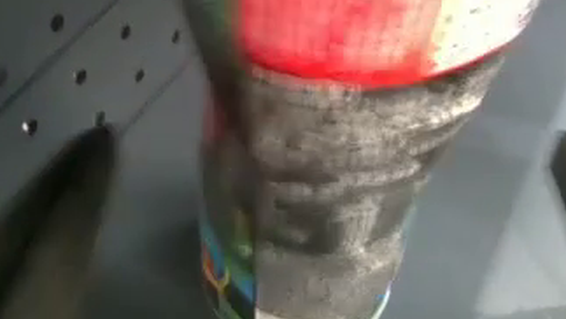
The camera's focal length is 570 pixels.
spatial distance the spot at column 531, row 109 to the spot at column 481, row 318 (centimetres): 11
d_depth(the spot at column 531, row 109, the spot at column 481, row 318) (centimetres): 6
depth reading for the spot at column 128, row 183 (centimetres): 23
